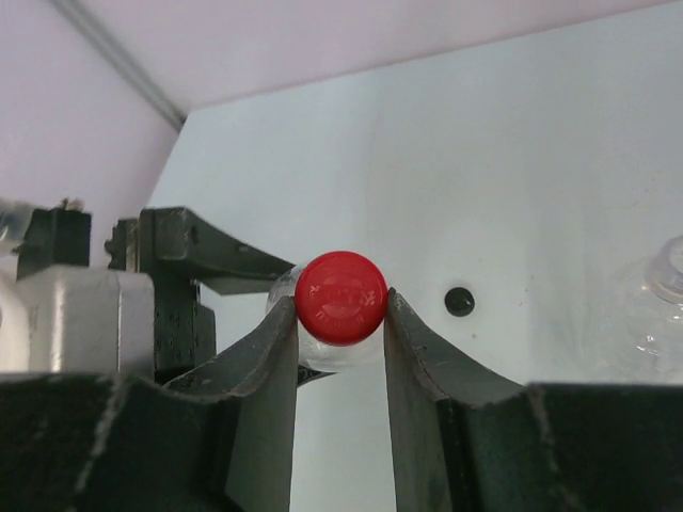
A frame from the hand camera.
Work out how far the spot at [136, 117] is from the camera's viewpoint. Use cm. Roughly 79.8 cm
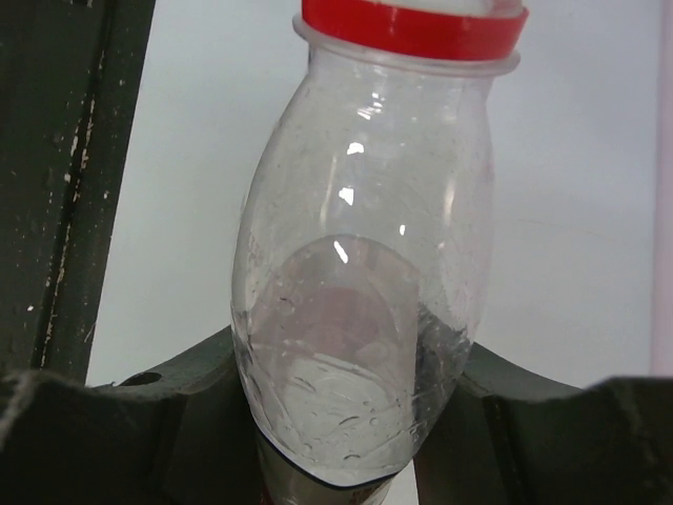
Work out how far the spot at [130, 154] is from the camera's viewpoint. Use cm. Roughly 31.8 cm
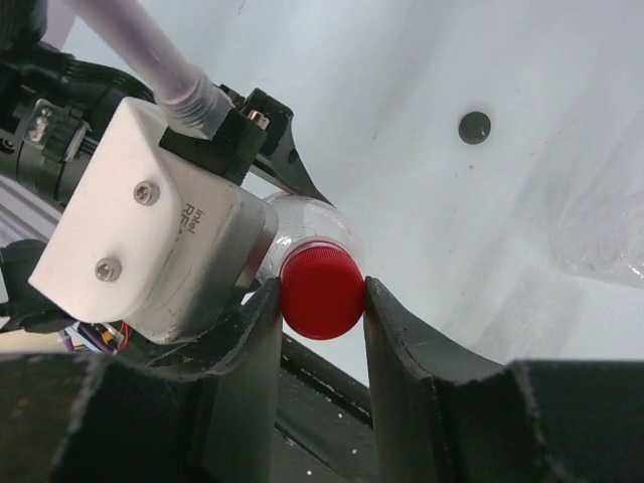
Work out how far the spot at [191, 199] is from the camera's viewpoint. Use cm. Roughly 8.9 cm
